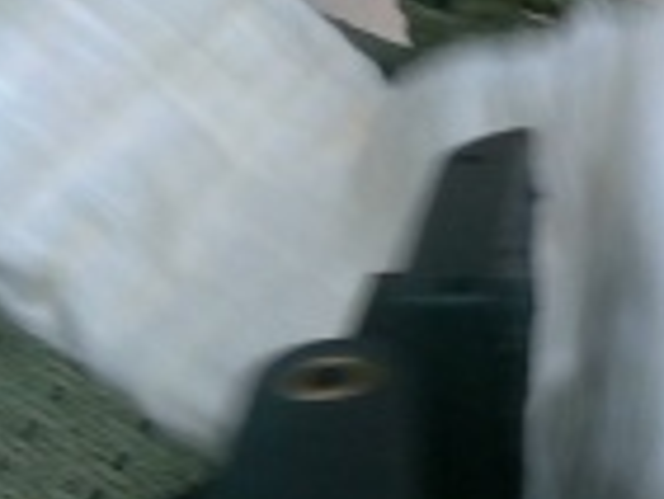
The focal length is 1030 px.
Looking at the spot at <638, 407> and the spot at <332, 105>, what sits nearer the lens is the spot at <638, 407>.
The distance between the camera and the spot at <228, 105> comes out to one hundred sixty-six millimetres.
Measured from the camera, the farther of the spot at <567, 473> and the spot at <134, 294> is the spot at <134, 294>.
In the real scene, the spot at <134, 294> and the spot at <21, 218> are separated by nineteen millimetres, point to point.
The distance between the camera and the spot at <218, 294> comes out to one hundred fifty-six millimetres.
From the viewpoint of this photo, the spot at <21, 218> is one hundred sixty-two millimetres away.
